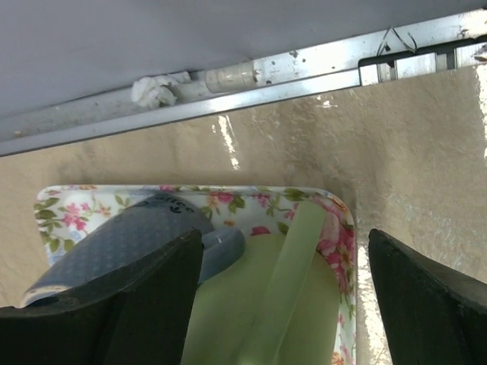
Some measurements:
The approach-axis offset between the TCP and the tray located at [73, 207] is 8 centimetres.
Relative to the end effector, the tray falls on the left.
